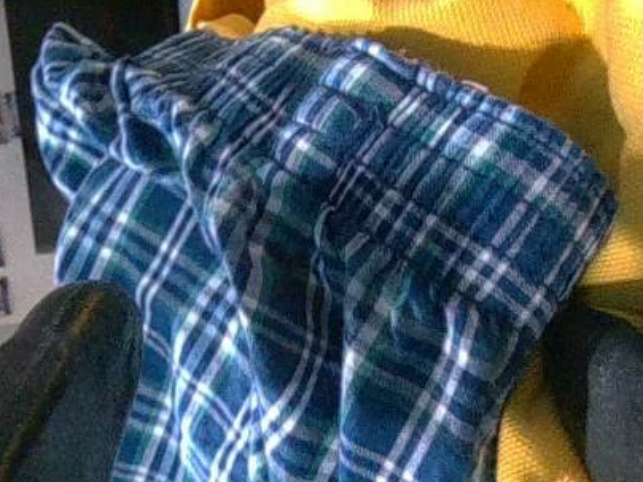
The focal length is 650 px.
Guess how far the plaid cloth at <339, 382> is from the lens. (Unit: millimeters) 102
What's the camera's distance to pixel <306, 460>? (Unit: millimeters) 101
What depth would a depth sensor at the camera report for pixel <551, 27>? (Unit: millimeters) 102
What's the distance from my viewpoint to pixel <492, 423>? (Unit: millimeters) 96
Can you tell how far pixel <370, 330> is from the camera? (Unit: millimeters) 98
